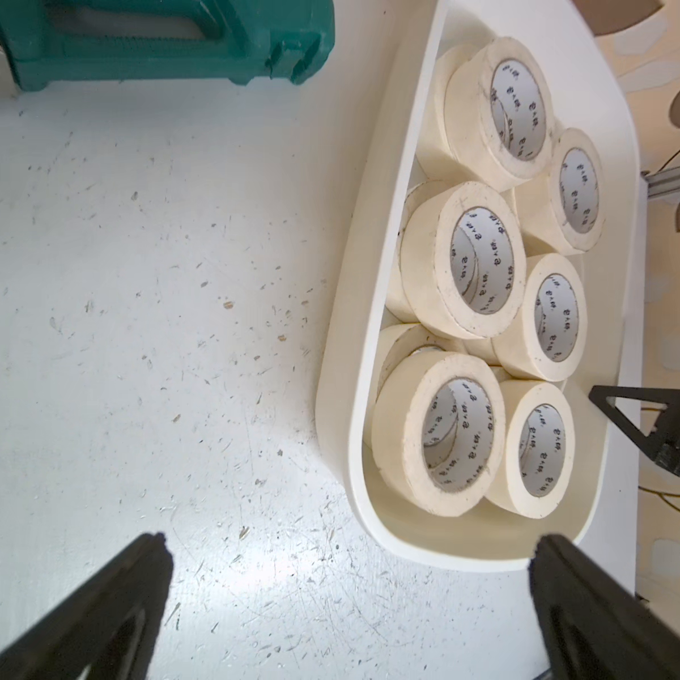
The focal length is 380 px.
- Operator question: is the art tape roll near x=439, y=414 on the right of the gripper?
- yes
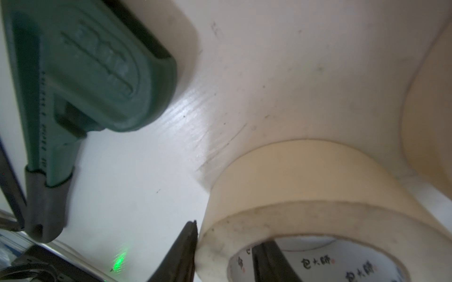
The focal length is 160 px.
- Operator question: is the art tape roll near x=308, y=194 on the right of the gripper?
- yes
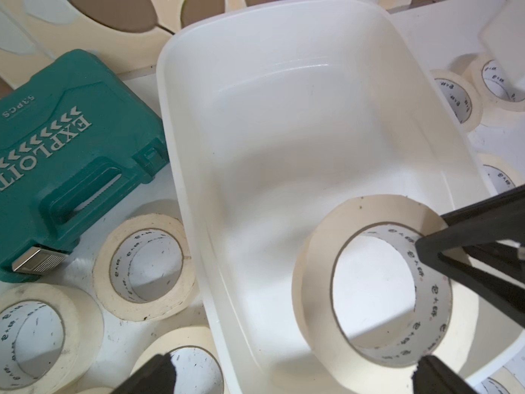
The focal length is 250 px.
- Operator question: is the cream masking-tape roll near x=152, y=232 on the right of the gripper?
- no
